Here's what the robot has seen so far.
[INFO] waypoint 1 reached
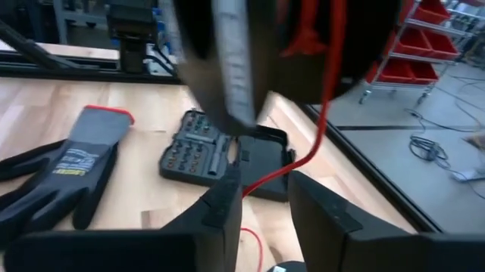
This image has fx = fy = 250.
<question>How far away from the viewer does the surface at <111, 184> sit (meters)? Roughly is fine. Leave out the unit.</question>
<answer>0.3</answer>
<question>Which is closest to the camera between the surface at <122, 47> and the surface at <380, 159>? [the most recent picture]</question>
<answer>surface at <122, 47></answer>
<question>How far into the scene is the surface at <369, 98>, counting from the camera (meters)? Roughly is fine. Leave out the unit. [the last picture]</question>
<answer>3.0</answer>
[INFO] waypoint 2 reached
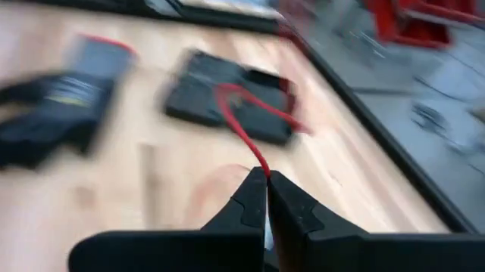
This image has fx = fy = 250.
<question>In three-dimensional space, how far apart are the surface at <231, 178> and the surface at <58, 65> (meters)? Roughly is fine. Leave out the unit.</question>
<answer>0.3</answer>
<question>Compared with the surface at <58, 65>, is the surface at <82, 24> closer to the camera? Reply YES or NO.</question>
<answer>NO</answer>
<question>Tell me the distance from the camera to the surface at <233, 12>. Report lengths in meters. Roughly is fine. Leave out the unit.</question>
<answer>0.6</answer>
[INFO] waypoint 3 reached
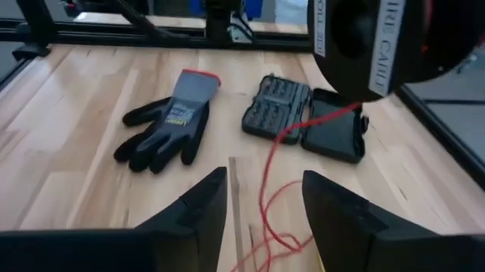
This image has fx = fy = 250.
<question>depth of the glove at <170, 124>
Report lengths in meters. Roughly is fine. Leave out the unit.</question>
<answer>0.4</answer>
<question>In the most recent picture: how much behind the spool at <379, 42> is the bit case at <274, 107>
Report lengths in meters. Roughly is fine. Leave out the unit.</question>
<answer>0.3</answer>
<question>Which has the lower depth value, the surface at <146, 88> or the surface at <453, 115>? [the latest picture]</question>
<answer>surface at <146, 88></answer>
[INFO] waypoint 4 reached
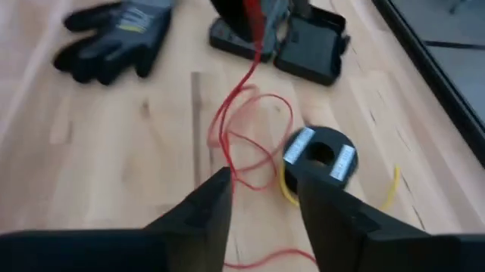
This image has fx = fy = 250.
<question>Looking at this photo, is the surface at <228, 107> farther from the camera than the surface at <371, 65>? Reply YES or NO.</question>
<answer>NO</answer>
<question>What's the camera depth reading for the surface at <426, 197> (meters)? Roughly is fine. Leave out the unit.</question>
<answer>0.3</answer>
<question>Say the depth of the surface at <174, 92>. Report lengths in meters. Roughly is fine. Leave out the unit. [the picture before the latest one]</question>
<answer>0.4</answer>
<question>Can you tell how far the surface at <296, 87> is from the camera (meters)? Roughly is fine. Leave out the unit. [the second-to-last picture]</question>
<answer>0.5</answer>
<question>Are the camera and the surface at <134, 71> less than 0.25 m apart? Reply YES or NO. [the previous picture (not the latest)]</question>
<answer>NO</answer>
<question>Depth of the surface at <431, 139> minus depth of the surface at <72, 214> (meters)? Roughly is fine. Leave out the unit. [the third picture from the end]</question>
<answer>1.8</answer>
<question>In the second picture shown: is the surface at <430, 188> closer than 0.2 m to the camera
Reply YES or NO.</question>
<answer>NO</answer>
